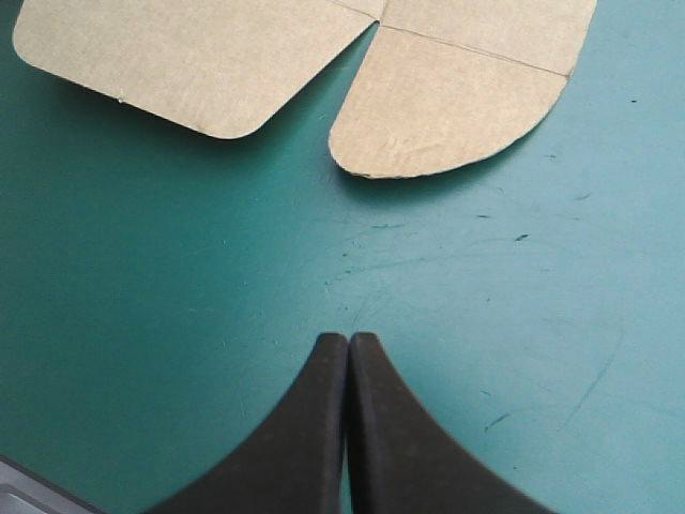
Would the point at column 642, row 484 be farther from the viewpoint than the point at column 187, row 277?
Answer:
No.
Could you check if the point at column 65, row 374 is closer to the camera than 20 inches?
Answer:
Yes.
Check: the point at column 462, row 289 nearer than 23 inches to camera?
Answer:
Yes.
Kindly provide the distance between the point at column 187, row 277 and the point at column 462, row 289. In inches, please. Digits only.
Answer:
5.1
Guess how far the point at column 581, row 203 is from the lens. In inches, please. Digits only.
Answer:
9.4
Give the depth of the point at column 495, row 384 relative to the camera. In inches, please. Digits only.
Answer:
8.8
